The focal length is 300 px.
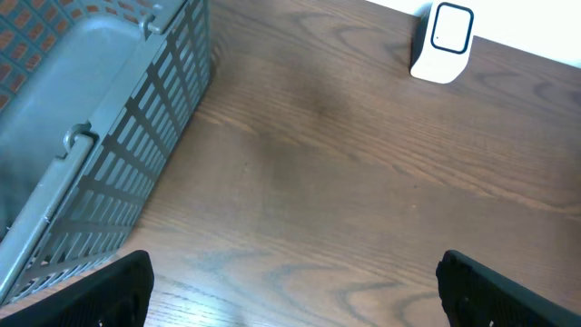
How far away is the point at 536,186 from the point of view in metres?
0.56

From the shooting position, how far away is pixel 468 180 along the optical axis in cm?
54.1

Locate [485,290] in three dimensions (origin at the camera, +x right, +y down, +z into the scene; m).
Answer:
(0.047, 0.031, 0.070)

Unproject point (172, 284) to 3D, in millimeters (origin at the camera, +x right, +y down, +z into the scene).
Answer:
(-177, 179, 432)

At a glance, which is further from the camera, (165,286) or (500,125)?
(500,125)

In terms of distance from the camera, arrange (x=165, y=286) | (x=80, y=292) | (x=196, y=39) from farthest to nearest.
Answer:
1. (x=165, y=286)
2. (x=196, y=39)
3. (x=80, y=292)

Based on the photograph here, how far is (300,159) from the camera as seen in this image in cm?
50.8

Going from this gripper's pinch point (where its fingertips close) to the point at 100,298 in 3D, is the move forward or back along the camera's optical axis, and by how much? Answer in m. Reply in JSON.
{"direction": "back", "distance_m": 0.021}

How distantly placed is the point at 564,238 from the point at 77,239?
2.468 feet

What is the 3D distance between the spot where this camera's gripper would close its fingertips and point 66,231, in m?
0.25

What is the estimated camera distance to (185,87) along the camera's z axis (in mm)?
383

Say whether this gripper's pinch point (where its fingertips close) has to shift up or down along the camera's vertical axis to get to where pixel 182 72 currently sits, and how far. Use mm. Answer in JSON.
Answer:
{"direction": "up", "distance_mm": 140}

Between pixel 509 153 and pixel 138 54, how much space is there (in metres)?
0.64

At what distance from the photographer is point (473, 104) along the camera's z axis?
587mm

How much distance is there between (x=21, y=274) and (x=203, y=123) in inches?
13.00

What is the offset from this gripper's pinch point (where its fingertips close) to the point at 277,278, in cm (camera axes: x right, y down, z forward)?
(-2.2, 14.3, 35.8)

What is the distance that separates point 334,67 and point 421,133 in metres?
0.21

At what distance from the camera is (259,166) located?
495 millimetres

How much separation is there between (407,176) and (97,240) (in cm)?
47.2

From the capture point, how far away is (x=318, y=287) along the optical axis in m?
0.46

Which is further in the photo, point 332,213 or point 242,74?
point 242,74

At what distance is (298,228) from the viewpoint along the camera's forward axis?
477mm

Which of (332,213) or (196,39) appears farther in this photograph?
(332,213)

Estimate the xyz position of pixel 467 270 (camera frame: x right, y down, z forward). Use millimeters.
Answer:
(47, 29, 79)

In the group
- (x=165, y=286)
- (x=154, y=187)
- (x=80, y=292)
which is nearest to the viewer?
(x=80, y=292)

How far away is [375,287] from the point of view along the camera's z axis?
0.47 m

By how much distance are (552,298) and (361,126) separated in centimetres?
44.0
